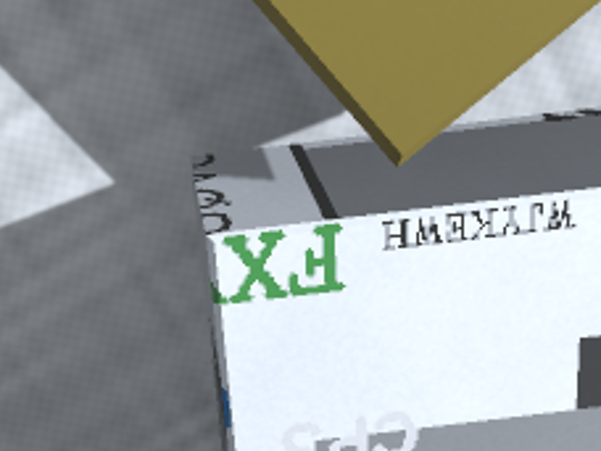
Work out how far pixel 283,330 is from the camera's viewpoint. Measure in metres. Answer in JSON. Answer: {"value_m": 0.124}
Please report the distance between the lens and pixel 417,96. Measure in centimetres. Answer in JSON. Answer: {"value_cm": 12.0}
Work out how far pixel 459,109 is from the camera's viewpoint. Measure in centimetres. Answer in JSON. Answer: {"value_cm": 12.2}
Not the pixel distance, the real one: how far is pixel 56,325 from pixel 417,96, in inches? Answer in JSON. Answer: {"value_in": 2.5}
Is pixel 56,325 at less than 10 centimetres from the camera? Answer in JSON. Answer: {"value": false}
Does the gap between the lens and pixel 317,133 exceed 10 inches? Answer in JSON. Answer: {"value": false}
